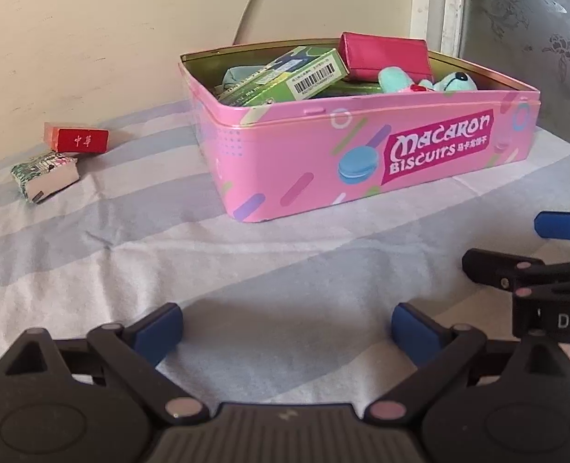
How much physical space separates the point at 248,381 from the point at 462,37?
2.263 feet

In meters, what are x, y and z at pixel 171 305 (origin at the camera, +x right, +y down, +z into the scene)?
(-0.049, 0.032, 0.141)

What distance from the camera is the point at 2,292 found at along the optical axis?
161 mm

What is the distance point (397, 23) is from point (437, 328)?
0.64 meters

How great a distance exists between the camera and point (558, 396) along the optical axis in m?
0.05

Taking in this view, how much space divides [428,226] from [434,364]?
14.1cm

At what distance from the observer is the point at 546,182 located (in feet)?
0.81

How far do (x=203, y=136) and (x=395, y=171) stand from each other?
14.3 cm

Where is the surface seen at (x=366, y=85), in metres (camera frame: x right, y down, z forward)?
(0.079, -0.142, 0.309)

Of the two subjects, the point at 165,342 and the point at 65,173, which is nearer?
the point at 165,342

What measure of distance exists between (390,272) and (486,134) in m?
0.16

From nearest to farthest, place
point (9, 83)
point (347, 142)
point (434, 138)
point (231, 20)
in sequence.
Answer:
1. point (347, 142)
2. point (434, 138)
3. point (9, 83)
4. point (231, 20)

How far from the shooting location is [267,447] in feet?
0.17

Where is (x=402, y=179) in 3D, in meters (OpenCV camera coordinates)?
(0.081, -0.036, 0.229)

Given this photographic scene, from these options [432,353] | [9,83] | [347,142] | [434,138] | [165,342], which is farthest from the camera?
[9,83]

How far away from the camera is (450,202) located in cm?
22.3

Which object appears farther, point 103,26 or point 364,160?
point 103,26

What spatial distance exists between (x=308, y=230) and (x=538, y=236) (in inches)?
6.44

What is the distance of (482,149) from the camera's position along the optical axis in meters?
0.24

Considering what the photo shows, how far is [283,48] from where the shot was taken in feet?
1.40

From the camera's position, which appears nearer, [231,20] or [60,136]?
[60,136]

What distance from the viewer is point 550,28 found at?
0.36 meters

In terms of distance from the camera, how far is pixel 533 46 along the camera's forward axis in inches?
15.96
